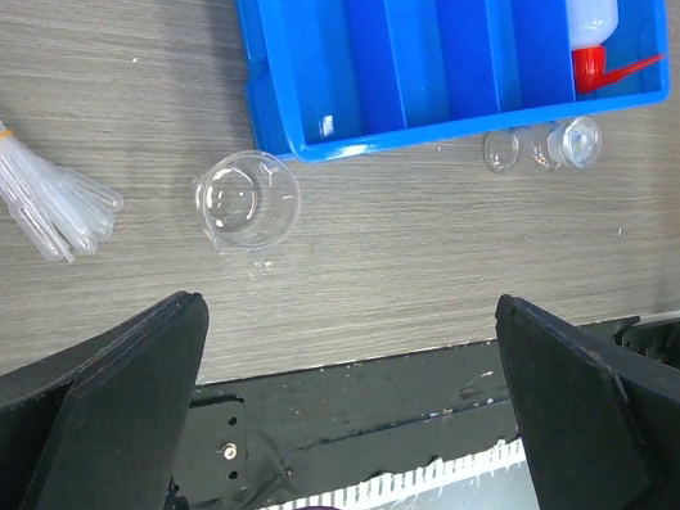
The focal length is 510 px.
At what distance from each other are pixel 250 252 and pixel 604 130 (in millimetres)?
383

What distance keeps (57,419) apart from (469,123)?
297 millimetres

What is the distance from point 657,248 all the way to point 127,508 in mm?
612

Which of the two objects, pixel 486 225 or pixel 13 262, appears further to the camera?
pixel 486 225

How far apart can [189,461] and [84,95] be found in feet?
0.825

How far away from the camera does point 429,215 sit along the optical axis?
421mm

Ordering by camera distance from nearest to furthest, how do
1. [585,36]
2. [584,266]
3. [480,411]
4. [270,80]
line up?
1. [270,80]
2. [585,36]
3. [480,411]
4. [584,266]

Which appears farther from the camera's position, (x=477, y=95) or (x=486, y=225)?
(x=486, y=225)

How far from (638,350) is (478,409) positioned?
0.221 m

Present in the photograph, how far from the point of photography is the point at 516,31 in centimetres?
42.9

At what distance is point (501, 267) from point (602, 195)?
0.149m

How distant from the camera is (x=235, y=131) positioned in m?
0.346

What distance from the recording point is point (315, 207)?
1.239 feet

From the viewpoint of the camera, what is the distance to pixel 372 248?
0.402 metres

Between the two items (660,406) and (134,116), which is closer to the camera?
(660,406)

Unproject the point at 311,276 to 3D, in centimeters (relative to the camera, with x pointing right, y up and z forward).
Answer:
(-2.1, -1.6, 38.3)

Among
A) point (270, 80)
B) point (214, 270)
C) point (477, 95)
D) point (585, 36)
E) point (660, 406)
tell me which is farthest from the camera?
point (585, 36)

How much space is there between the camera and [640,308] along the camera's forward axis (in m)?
0.557

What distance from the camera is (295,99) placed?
0.907ft

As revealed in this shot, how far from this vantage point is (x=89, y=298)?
32.1cm

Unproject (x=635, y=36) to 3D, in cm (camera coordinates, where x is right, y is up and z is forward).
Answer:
(25.7, 19.0, 41.8)

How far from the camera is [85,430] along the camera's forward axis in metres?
0.085

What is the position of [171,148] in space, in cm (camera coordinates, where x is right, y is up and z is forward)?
(-10.9, 7.0, 33.0)
